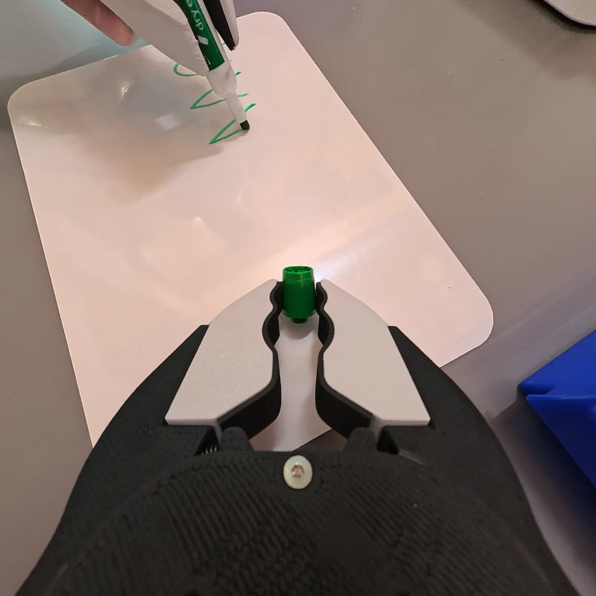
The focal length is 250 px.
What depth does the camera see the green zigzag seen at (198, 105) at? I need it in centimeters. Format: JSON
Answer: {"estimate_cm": 19.2}
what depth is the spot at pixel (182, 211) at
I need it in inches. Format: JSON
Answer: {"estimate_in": 6.6}
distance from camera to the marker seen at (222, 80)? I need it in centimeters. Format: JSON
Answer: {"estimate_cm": 15.2}
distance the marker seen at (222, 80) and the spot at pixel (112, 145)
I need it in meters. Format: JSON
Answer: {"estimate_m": 0.095}
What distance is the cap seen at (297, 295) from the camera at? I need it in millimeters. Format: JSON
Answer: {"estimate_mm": 121}
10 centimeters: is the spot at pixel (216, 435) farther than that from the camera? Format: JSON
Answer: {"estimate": false}
